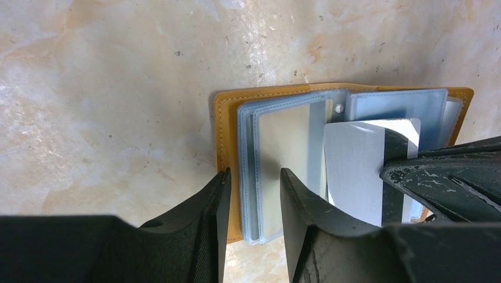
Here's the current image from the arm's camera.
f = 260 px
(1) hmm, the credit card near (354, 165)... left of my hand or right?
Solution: right
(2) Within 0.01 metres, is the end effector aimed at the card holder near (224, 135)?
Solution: Nope
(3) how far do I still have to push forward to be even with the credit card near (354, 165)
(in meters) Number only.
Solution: 0.014
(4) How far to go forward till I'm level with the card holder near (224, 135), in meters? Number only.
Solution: 0.012
